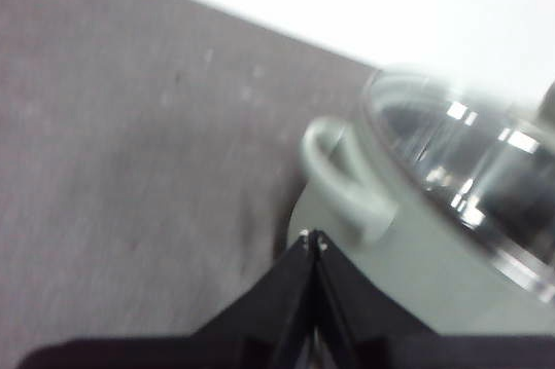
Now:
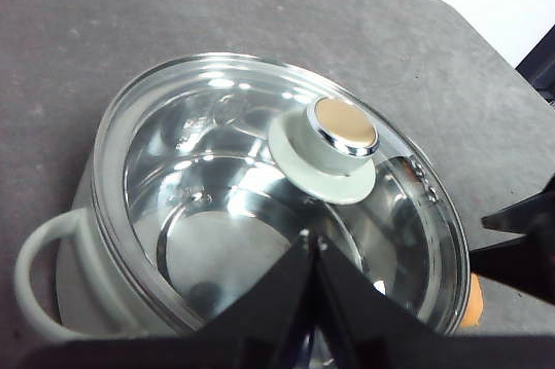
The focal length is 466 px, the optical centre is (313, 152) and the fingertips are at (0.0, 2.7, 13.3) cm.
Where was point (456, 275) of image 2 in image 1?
out of view
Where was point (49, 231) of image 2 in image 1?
[322, 133]
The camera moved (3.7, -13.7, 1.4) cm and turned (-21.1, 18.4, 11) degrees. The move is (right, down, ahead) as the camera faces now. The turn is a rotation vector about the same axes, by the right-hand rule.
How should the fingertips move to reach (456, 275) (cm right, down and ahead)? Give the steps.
Match in image 1: out of view, so can't triangulate
Depth by eye ≈ 30.0 cm
Right of the camera = (x − centre x) × depth / focal length = (456 − 313) × 30.0 / 466 = 9.2 cm
Down from the camera = (y − centre y) × depth / focal length = (275 − 152) × 30.0 / 466 = 7.9 cm
Offset = (right, down, depth) − fingertips = (9.2, 7.9, 30.0) − (0.0, 2.7, 13.3) = (9.2, 5.2, 16.7) cm
If I closed now, would that point be between the fingertips? no
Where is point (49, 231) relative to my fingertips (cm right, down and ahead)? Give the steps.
Match in image 1: (322, 133)
Lens distortion: small
Without the rotation = (322, 133) rotated by (21.1, -18.4, -11) degrees = (138, -42)
Shift in y = -42 − 231 = -273 px
Pixels from centre = -42 − 152 = -194 px
Depth = (focal length × move down − pixels from centre × move ahead) / shift = (466 × (-13.7) − (-194) × 1.4) / (-273) = (-6384.2 − (-271.6)) / (-273) = -6112.6 / (-273) = 22.4 cm
Right of the camera = (x − centre x) × depth / focal length = (49 − 313) × 22.4 / 466 = -12.7 cm
Down from the camera = (y − centre y) × depth / focal length = (231 − 152) × 22.4 / 466 = 3.8 cm
Offset = (right, down, depth) − fingertips = (-12.7, 3.8, 22.4) − (0.0, 2.7, 13.3) = (-12.7, 1.1, 9.1) cm
If I closed now, would that point be between the fingertips? no
